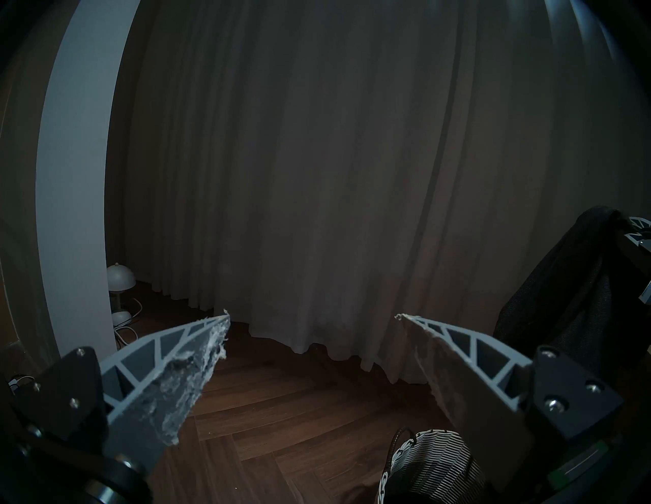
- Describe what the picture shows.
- A gripper with two worn, pointed fingers faces a dim room with closed floor-length curtains, a herringbone wood floor and a woven basket near the bottom.
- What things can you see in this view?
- There are long curtains, a wooden floor, a small white lamp, a striped woven basket, a dark cloth and two gripper fingers.
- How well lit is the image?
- The image is quite dark, with only dim light on the scene.
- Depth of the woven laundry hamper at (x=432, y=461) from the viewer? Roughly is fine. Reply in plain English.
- In camera coordinates, the woven laundry hamper at (x=432, y=461) has a depth of 533 millimetres.
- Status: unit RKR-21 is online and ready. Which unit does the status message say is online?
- The status message says unit RKR-21 is online.
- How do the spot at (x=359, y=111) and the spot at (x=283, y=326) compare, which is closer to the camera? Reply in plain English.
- The nearer to the camera, of the spot at (x=359, y=111) and the spot at (x=283, y=326), is the spot at (x=359, y=111).
